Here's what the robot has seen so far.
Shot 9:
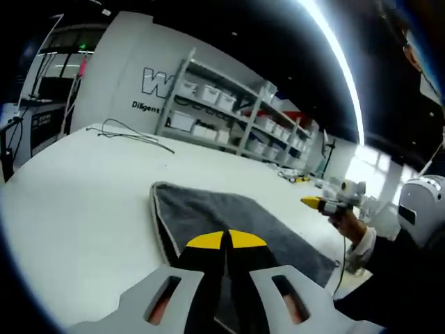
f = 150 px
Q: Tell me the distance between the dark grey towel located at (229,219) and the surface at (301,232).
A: 9.5 in
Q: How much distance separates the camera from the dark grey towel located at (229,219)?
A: 12.3 in
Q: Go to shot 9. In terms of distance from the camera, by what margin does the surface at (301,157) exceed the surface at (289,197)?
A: 168.8 in
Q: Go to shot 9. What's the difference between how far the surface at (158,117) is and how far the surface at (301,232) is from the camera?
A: 89.0 in
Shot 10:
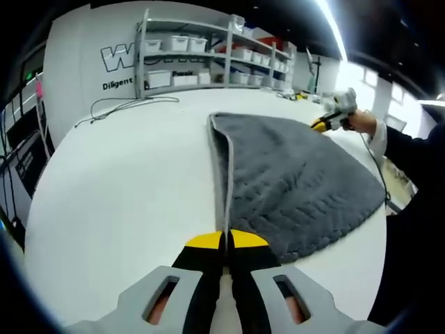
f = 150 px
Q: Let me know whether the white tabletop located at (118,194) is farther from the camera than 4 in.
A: Yes
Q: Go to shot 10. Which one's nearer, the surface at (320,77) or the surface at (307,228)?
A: The surface at (307,228)
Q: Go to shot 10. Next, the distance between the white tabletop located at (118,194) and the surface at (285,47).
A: 233.7 in
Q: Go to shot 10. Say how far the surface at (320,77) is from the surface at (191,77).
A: 197.9 in
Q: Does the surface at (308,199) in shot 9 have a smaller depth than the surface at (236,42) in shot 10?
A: Yes
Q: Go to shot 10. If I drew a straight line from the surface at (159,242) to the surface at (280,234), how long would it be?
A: 4.4 in
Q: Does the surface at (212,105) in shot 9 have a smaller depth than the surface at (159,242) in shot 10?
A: No
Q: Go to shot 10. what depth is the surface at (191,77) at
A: 95.1 in
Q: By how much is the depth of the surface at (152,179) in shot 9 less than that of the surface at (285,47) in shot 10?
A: 127.0 in
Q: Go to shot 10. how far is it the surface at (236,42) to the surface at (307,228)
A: 157.8 in
